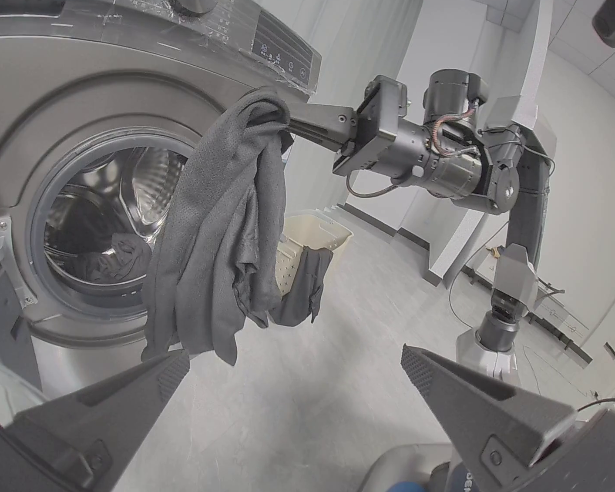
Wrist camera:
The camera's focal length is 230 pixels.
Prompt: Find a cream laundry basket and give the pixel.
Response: (307,229)

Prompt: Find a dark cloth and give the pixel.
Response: (304,291)

